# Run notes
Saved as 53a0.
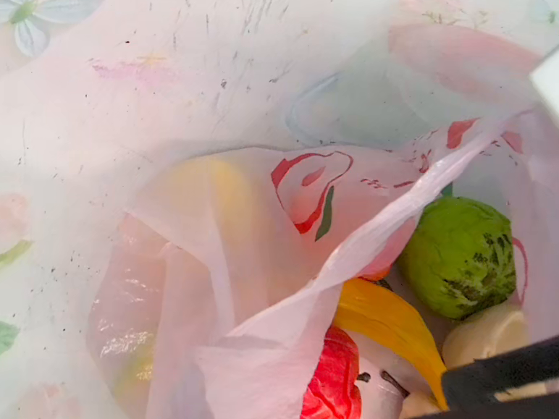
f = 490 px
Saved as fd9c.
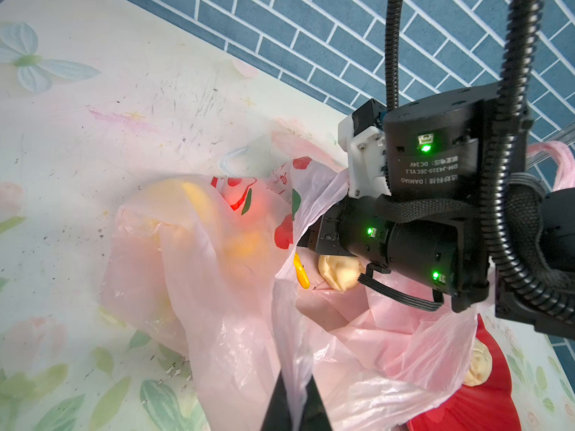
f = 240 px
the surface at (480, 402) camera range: 32 cm
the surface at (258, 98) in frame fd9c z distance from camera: 49 cm
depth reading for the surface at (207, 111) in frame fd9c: 42 cm
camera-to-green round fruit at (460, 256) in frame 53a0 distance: 30 cm
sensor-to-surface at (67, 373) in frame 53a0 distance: 29 cm
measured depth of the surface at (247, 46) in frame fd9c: 55 cm
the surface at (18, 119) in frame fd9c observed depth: 28 cm
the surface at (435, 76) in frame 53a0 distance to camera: 45 cm
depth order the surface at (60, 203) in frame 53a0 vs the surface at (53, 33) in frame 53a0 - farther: the surface at (53, 33) in frame 53a0
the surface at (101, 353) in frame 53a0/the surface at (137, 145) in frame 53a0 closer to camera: the surface at (101, 353) in frame 53a0
